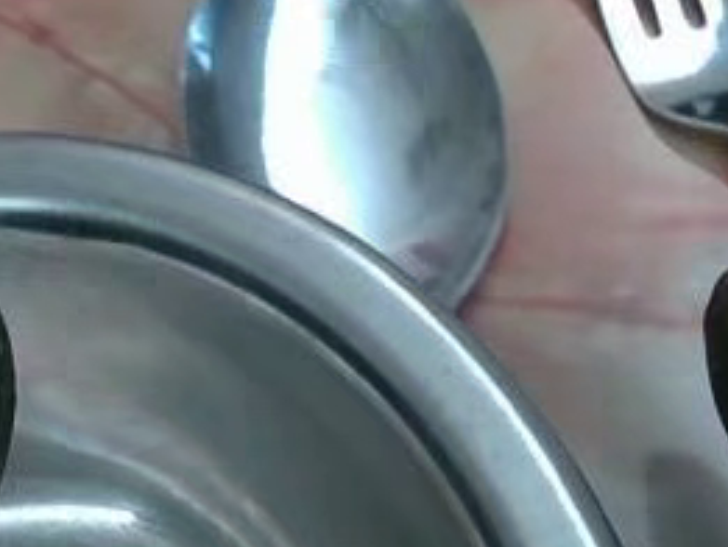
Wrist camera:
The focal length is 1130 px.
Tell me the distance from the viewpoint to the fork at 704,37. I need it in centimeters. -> ~15.3cm
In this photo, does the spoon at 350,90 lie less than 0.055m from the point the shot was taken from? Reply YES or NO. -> NO
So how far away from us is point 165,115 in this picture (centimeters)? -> ~16.2cm
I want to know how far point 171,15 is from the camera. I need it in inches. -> ~6.7in
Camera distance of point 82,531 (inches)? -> ~5.1in
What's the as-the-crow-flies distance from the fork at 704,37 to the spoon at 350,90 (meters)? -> ~0.050m
